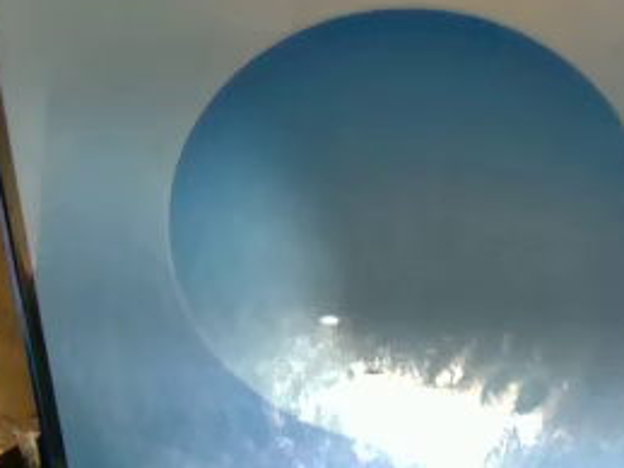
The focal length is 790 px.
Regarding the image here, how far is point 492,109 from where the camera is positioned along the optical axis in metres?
0.067

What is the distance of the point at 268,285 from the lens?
3.01 inches

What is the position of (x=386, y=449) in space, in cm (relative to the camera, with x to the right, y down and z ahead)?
(0.8, 2.3, 8.3)

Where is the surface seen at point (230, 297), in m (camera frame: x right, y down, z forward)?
(-0.008, 0.006, 0.077)

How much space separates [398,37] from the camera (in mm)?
65

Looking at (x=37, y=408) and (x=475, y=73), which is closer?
(x=475, y=73)

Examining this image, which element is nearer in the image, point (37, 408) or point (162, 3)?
point (162, 3)

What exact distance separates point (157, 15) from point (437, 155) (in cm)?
2.7

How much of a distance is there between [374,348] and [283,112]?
2.5cm

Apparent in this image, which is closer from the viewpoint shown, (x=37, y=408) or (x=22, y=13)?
(x=22, y=13)

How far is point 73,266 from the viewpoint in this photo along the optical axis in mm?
79

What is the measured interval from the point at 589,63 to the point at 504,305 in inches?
0.95

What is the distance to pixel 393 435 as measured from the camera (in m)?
0.082

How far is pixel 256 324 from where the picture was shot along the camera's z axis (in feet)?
0.257

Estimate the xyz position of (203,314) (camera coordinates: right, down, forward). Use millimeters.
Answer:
(-10, 8, 79)

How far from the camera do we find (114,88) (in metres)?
0.071

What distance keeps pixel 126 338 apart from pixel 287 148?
27mm

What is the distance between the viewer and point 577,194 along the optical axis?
0.228ft

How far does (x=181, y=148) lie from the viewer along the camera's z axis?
0.236 ft

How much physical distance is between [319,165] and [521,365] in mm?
29
